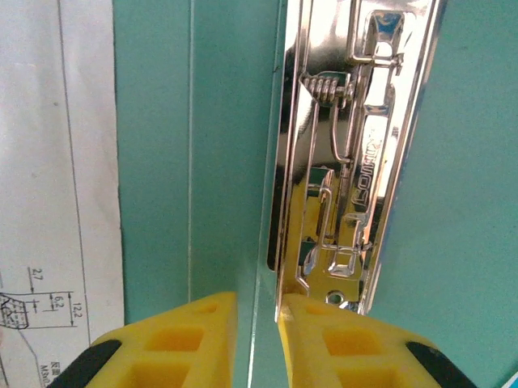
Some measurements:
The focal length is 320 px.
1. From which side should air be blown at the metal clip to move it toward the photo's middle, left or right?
right
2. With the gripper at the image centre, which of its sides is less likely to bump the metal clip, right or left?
left
